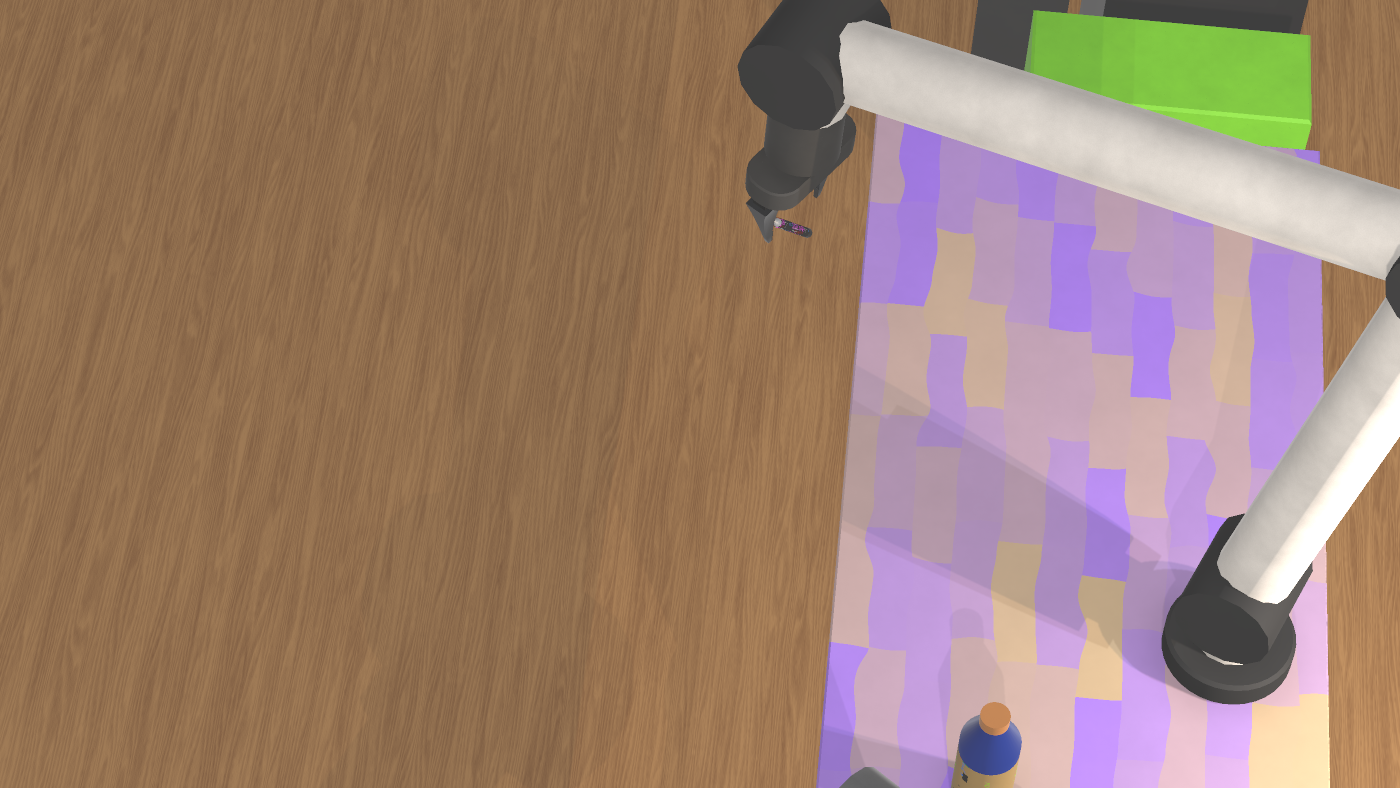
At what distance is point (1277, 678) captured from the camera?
3.44 meters

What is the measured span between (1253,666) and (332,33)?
76.42 inches

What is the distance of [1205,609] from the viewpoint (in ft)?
11.01

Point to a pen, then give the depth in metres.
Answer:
(792, 227), 3.334 metres

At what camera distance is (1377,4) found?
16.107 ft

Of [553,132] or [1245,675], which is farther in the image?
[553,132]

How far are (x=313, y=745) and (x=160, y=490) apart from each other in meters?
0.44

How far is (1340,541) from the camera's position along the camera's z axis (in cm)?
433.8

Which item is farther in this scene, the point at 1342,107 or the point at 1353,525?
the point at 1342,107

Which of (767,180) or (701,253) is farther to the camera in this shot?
(701,253)

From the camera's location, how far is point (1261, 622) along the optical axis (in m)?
3.33

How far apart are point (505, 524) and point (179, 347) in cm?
52.7

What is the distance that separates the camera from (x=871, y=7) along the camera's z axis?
310.0 cm

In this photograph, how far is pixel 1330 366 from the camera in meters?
4.51

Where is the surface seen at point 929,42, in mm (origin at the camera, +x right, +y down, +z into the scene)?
(211, -323, 3063)

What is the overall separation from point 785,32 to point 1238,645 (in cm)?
81.0

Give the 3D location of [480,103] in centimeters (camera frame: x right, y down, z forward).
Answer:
(-31.3, -41.4, 474.7)

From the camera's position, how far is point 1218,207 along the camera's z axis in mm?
2934
